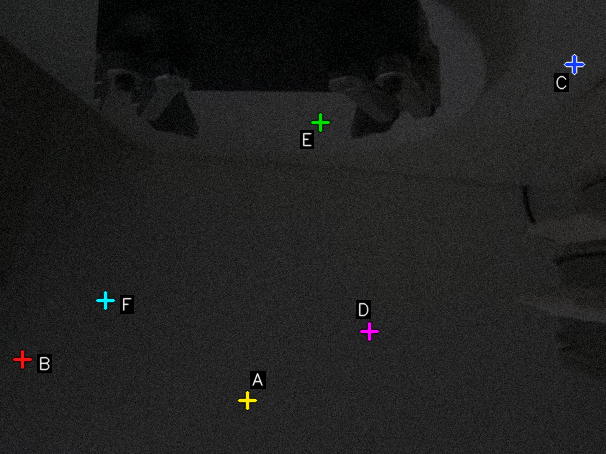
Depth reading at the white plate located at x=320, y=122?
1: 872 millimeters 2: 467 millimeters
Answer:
2
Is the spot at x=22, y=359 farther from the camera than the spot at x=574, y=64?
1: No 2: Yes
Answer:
2
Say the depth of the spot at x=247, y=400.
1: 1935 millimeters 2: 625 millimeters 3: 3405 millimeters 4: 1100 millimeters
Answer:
2
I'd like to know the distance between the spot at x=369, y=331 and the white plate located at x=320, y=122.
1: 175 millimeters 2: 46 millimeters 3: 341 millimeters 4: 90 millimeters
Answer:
3
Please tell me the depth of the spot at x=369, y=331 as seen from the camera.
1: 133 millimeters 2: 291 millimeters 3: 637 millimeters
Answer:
3
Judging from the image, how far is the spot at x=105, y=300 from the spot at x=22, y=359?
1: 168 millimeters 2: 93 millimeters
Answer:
1
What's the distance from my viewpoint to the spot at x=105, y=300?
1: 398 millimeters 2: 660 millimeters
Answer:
2
